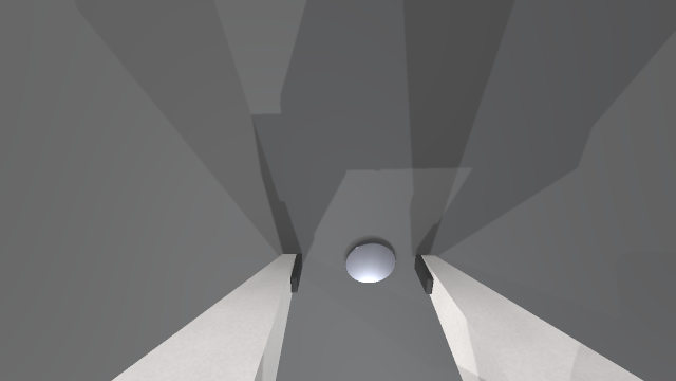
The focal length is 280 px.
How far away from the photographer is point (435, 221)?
0.375ft

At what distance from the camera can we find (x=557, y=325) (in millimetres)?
145

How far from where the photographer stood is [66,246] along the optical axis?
0.370ft

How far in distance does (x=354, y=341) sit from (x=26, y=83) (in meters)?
0.162

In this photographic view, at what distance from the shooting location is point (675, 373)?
0.552ft

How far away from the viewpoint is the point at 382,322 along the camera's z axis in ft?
0.457

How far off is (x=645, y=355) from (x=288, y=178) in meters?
0.222

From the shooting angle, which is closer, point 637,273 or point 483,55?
point 483,55

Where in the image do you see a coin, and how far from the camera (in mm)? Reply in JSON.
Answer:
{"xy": [370, 261], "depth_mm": 120}

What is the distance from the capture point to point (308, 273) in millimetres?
124

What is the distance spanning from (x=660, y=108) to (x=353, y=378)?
17.9cm

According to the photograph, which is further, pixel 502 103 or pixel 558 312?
pixel 558 312

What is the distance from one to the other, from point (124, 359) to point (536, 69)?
220 mm

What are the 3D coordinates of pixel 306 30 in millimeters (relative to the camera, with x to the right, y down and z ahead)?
(-9, -47, 83)

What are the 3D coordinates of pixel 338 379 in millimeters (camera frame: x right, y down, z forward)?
(0, 106, 159)

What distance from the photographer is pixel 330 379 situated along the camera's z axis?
0.520 ft

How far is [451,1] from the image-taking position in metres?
0.081
